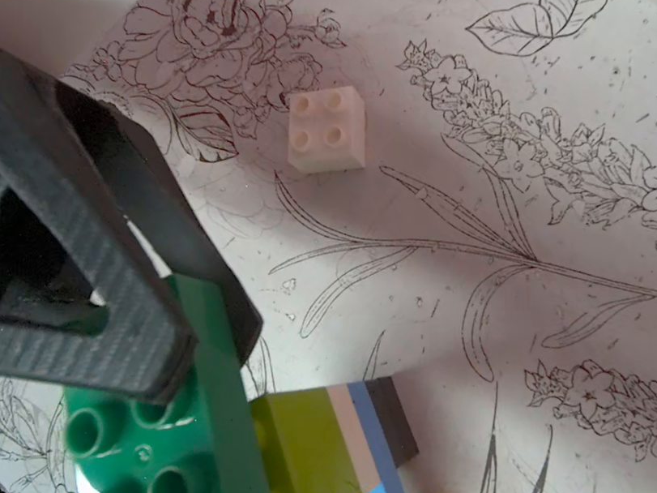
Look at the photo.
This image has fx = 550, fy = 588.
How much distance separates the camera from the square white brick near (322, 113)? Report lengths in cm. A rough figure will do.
26 cm
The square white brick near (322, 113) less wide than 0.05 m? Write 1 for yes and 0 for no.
1
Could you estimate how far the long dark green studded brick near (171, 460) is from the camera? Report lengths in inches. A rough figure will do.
4 in
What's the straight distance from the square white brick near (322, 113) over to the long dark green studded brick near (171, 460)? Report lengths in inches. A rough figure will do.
7 in
